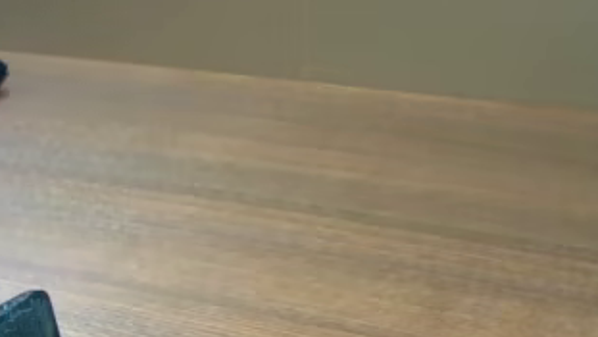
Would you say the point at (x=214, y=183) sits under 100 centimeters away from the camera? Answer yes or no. Yes
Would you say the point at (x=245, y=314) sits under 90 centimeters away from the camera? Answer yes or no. Yes
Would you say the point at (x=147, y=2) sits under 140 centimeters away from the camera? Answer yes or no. Yes
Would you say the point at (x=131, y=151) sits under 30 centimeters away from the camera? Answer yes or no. No
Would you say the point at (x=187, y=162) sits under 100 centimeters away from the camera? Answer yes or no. Yes
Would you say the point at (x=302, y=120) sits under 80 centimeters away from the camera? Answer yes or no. Yes
